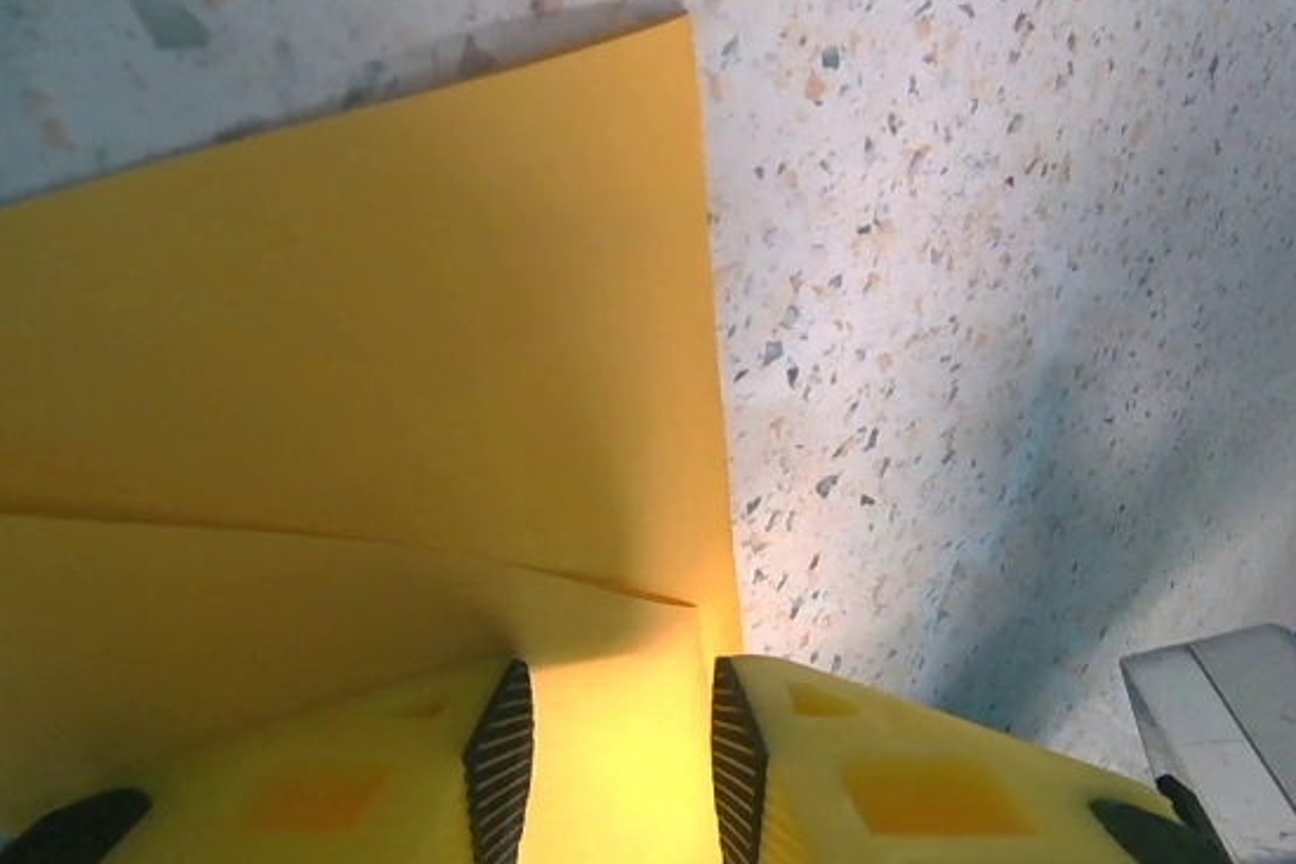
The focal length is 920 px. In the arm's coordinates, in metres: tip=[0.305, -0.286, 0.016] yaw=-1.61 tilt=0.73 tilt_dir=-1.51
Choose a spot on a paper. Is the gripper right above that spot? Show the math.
Paper: pixel (415, 321)
Where the gripper would land: (583, 672)
Error right in the picture ≈ -0.016 m
Error up in the picture ≈ 0.043 m
Picture right, in the arm's axes = (cos(yaw), sin(yaw)) = (cos(-1.61), sin(-1.61)) = (-0.039, -0.999)
Picture up, in the arm's axes = (-sin(yaw), cos(yaw)) = (0.999, -0.039)
Move = error right * picture right + error up * picture up = -0.016 * (-0.039, -0.999) + 0.043 * (0.999, -0.039) = (0.044, 0.014) m
New position = tip + move = (0.305, -0.286) + (0.044, 0.014) = (0.349, -0.272) m
Distance to move = sqrt(0.044^2 + 0.014^2) = 0.046 m
Lined up (within 0.02 m)? 0.046 >= 0.02, so no
